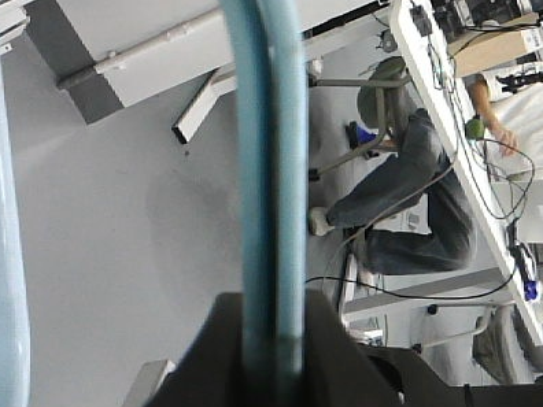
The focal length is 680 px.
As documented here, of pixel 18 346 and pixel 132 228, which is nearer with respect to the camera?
pixel 18 346

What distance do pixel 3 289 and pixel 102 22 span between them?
1.28 meters

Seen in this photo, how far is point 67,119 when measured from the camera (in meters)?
1.57

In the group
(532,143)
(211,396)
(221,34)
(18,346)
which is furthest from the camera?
(532,143)

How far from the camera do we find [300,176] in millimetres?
95

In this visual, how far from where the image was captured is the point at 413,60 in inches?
64.14

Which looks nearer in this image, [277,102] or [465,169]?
[277,102]

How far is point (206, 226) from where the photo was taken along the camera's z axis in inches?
78.10

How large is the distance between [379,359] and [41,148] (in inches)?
48.29

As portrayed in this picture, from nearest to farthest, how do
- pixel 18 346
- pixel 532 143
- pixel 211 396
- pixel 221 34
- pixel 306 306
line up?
pixel 211 396, pixel 306 306, pixel 18 346, pixel 221 34, pixel 532 143

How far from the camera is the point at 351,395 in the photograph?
0.08 metres

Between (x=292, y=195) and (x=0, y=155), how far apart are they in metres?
0.20

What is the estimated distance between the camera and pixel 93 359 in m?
1.54

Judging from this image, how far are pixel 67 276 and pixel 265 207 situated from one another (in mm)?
1426

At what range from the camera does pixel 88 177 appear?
62.07 inches

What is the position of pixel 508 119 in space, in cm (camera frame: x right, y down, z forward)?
(78.9, -27.9, 225.0)

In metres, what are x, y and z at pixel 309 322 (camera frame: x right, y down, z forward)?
(0.006, 0.018, 0.102)

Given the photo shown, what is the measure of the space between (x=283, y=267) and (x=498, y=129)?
7.507 ft

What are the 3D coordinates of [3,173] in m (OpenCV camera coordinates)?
(-0.102, -0.012, 0.259)

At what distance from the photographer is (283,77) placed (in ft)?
0.29

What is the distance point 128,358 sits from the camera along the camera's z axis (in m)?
1.54

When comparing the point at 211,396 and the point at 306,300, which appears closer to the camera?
the point at 211,396

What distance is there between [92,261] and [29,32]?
52.2 cm
